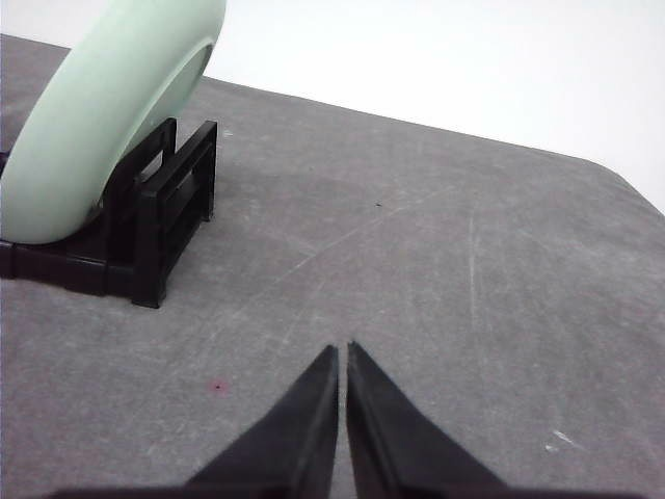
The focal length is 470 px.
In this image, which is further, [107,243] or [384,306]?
[384,306]

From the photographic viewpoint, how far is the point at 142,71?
0.208 metres

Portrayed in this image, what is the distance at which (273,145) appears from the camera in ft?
1.745

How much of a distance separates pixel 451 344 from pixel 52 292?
9.84 inches

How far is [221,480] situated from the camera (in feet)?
0.219

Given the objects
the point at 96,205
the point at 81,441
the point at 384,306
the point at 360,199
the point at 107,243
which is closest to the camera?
the point at 81,441

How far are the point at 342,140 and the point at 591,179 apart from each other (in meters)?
0.370

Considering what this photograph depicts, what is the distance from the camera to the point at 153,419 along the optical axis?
0.740 feet

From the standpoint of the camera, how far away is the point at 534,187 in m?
0.597

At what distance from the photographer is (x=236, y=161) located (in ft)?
1.567

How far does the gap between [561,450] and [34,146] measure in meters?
0.301

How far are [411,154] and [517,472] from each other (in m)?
0.431

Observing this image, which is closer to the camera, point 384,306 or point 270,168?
point 384,306

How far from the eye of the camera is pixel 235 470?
69mm

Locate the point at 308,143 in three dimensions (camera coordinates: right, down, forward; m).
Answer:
(-0.040, -0.123, 0.557)

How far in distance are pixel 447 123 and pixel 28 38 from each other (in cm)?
60.8

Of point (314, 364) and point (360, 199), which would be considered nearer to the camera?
point (314, 364)

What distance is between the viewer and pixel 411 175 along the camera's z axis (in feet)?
1.798

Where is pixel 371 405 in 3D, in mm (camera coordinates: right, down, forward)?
(6, 30, 88)

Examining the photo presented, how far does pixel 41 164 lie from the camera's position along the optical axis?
201 millimetres

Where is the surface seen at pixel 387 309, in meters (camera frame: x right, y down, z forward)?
(0.032, 0.043, 0.332)

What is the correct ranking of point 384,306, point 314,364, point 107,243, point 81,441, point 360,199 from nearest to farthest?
point 314,364
point 81,441
point 107,243
point 384,306
point 360,199

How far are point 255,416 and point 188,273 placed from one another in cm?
12.0
